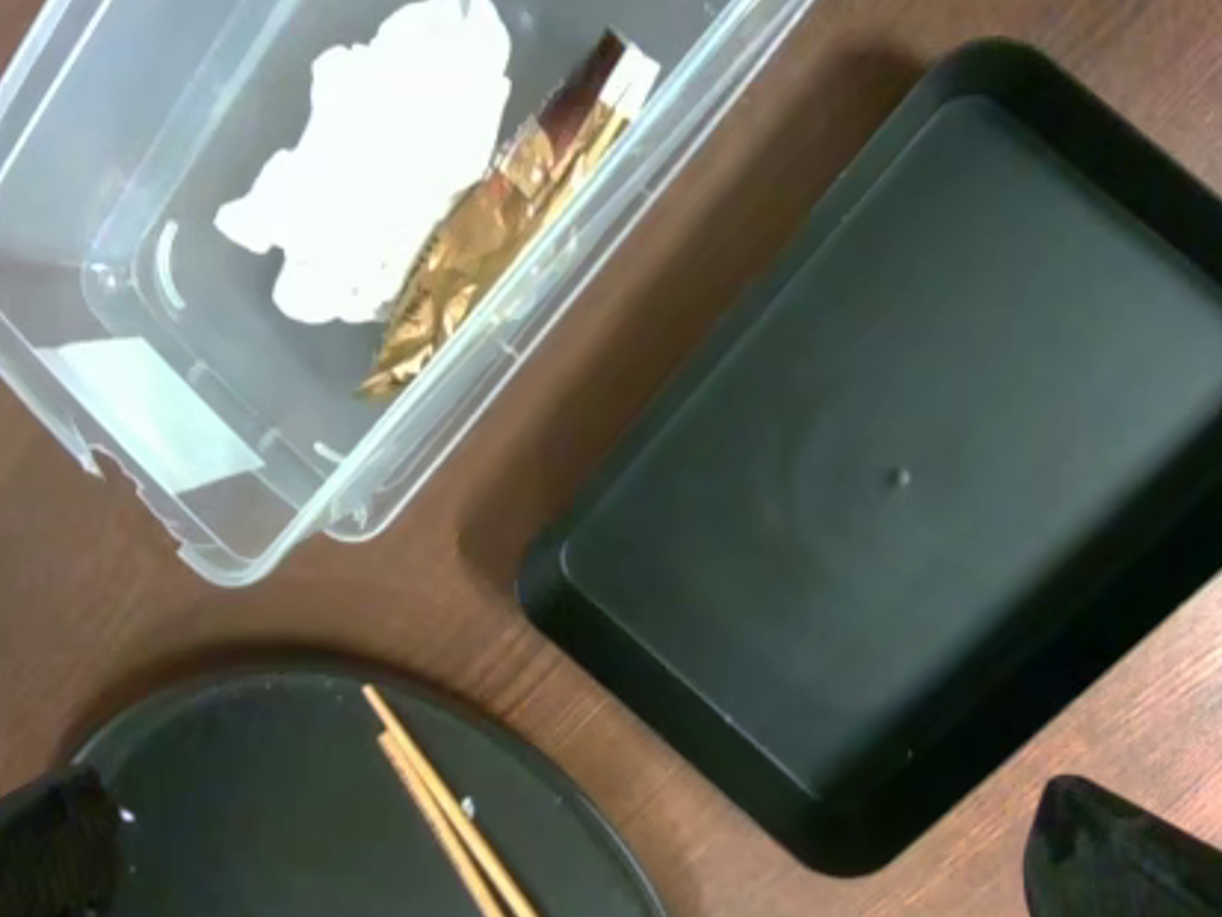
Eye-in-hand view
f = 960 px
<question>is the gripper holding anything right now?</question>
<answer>nothing that I can see</answer>
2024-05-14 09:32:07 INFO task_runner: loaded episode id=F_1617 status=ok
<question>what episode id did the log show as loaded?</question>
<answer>The loaded episode id is F_1617.</answer>
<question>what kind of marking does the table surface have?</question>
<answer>The brown tabletop has a streaky wood grain.</answer>
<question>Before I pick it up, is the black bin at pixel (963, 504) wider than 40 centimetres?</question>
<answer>No</answer>
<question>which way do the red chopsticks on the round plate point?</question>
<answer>not red, they're plain light wood</answer>
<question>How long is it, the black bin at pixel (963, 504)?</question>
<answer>28.6 centimetres</answer>
